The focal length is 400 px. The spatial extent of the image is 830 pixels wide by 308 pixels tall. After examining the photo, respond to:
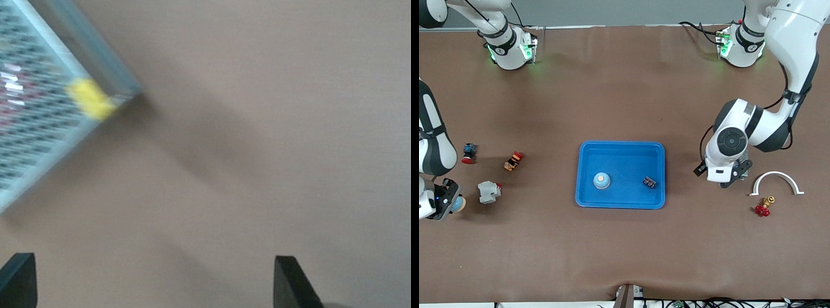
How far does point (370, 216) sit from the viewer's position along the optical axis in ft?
0.71

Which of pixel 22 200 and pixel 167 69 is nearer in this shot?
pixel 167 69

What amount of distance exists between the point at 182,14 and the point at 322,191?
0.12m

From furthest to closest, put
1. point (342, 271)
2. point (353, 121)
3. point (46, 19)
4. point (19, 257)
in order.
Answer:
point (342, 271), point (353, 121), point (46, 19), point (19, 257)

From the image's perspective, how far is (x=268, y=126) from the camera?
8.30 inches

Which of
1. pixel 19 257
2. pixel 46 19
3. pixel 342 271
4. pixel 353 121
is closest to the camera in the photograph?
pixel 19 257

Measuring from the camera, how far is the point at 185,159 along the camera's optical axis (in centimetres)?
22.3

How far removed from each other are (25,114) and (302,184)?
0.14m

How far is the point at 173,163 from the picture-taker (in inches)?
8.83

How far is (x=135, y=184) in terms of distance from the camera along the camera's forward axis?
0.23 meters

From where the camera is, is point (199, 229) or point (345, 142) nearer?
point (345, 142)

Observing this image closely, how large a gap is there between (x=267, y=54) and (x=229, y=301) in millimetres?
142

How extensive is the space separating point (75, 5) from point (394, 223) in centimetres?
20.3

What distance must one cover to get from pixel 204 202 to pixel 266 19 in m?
0.10

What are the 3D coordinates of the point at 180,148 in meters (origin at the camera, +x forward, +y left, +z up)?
(0.221, 0.014, 0.003)

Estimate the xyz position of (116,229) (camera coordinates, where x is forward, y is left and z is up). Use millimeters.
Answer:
(241, 53, -45)

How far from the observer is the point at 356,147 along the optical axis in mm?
207

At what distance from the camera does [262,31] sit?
0.652ft

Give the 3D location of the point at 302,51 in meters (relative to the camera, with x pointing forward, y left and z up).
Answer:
(0.198, -0.047, 0.051)

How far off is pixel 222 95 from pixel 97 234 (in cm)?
11.4

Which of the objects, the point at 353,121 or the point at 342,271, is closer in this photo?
the point at 353,121

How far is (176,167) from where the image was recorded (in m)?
0.23

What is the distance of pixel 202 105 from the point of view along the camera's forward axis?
213 millimetres
